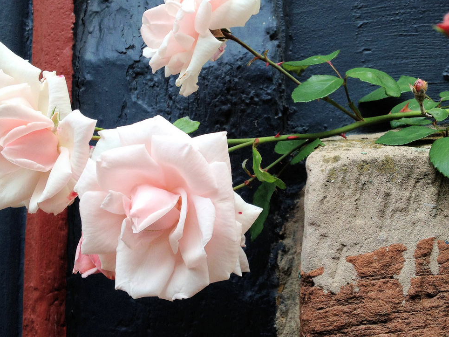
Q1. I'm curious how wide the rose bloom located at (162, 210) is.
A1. For the rose bloom located at (162, 210), the width is 3.3 in.

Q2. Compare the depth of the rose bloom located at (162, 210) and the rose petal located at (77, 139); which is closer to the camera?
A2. Between the rose bloom located at (162, 210) and the rose petal located at (77, 139), the one that comes first in depth is the rose bloom.

